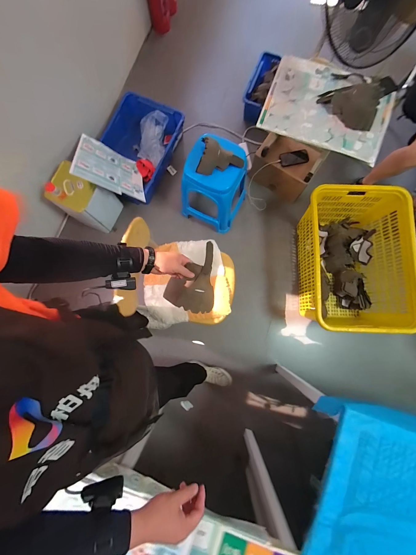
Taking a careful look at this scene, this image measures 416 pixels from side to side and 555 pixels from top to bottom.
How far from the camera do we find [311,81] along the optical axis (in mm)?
1171

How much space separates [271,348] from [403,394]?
3.615 feet

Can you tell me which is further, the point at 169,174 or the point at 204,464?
the point at 169,174

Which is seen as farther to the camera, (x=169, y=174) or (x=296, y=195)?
(x=169, y=174)

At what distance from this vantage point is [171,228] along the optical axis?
73.76 inches

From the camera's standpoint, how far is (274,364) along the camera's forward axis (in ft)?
4.976

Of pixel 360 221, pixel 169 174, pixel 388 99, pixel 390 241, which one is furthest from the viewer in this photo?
pixel 169 174

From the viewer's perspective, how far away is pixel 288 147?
1.517 meters

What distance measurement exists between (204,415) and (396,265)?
1.467m

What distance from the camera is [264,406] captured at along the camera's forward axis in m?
1.447

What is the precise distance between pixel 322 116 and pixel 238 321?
4.024 ft

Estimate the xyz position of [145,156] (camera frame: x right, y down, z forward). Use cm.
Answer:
(-50.5, -96.9, 187.6)

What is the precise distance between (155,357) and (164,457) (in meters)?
0.521

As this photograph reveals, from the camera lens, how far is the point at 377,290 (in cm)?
147.5

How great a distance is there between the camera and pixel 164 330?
4.967ft

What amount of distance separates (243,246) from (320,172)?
0.766 meters

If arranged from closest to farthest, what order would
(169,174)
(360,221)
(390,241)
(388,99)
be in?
1. (388,99)
2. (390,241)
3. (360,221)
4. (169,174)

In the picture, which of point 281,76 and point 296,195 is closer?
point 281,76

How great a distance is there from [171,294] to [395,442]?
81.1 centimetres

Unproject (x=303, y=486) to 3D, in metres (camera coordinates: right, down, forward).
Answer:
(0.582, 1.278, 1.429)

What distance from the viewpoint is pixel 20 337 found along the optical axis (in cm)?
23.7

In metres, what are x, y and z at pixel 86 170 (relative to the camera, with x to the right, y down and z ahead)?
(-0.720, -0.635, 1.387)

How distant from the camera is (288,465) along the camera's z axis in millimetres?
1653
